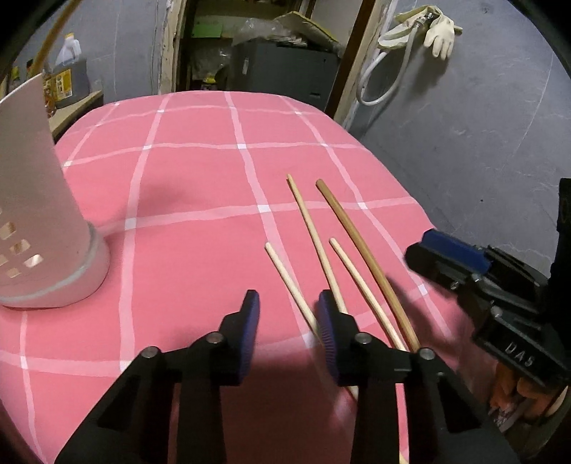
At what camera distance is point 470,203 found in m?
0.499

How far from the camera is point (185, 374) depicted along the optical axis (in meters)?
0.058

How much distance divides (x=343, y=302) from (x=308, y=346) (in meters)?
0.037

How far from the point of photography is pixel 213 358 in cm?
6.9

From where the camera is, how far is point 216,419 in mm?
44

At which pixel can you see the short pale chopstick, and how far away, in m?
(285,274), 0.142 m

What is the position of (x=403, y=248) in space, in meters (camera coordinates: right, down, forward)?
(0.111, 0.007, 0.187)

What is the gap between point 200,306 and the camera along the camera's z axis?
11.6 cm

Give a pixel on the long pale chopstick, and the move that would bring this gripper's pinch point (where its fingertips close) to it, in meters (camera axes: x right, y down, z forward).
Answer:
(310, 228), offset (0.019, -0.045, 0.041)

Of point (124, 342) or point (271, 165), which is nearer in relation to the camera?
point (124, 342)

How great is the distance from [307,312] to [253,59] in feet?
3.714

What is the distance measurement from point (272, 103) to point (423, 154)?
605mm

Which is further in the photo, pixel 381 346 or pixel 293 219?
pixel 293 219

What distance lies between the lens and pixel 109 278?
10.9cm

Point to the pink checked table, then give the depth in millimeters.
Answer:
(199,171), 184 millimeters

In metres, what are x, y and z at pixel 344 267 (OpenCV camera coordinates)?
(0.043, 0.019, 0.158)

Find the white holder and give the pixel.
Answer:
(39,200)

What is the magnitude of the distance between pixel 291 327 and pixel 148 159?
19.8 cm

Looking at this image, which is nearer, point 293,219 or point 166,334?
point 166,334

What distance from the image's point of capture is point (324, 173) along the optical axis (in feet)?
0.754

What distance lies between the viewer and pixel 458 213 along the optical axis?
549 mm
